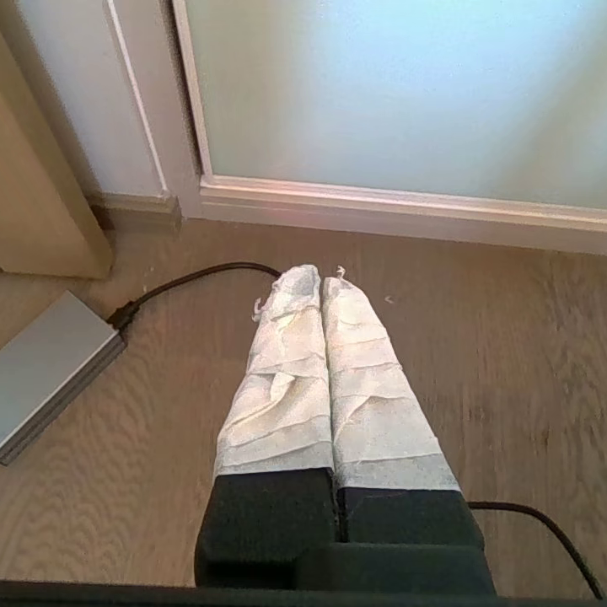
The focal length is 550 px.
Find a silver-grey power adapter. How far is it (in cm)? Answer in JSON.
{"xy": [13, 397], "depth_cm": 69.1}
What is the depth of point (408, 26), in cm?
54.2
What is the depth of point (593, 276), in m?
0.820
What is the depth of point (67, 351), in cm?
71.7
